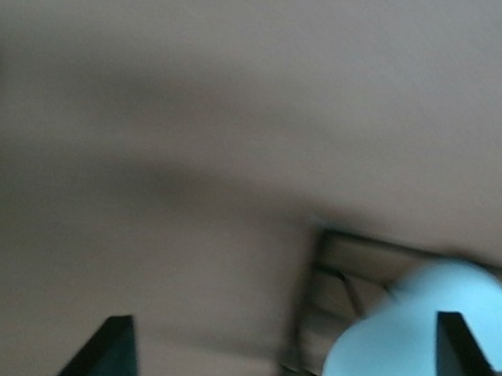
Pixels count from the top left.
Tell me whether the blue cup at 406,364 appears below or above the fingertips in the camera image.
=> below
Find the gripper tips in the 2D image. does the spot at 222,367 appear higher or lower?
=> lower
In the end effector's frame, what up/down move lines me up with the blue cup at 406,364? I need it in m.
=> 0.030 meters down
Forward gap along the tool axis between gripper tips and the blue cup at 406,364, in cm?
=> 3.0 centimeters
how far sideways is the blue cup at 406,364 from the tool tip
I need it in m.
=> 0.043 meters to the right
